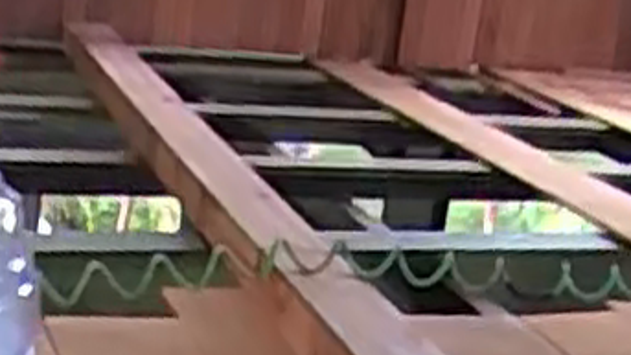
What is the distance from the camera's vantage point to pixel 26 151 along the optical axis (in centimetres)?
272.5

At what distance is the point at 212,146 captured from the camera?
2.671m

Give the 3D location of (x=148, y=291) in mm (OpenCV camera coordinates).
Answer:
(-233, 159, 1848)

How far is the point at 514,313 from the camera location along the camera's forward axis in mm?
2045

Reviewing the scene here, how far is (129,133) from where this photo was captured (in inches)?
102.13

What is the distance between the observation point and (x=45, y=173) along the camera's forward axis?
2.694 meters

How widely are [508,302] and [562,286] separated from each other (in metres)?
0.091

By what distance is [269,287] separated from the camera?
1.832 m

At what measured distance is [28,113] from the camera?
2.741m

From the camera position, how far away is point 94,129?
2624mm

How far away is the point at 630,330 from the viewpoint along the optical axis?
81.55 inches

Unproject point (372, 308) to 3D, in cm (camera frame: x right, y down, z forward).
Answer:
(7.5, 17.2, 175.1)

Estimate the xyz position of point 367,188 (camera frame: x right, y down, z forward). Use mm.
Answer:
(114, 25, 2946)

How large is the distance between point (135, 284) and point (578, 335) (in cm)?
70.1

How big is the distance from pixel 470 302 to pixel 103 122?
3.092ft
